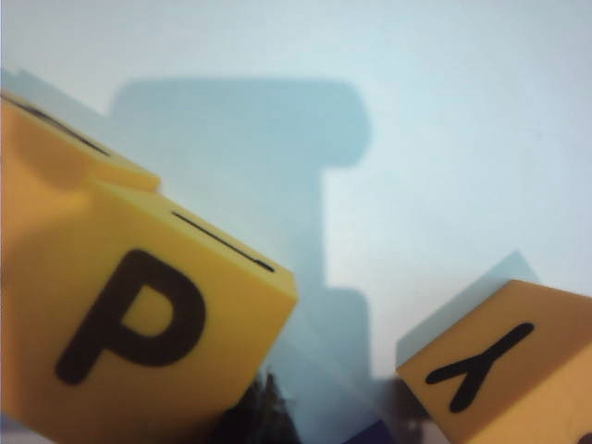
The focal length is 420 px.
The yellow block at [142, 318]: left or right of the hand? The yellow block at [142, 318]? left.
What depth would a depth sensor at the camera report for the yellow block at [142, 318], in inches? Round it. That's 4 inches.
camera image wise should i go up or down to be aiming at the yellow block at [142, 318] Direction: up.
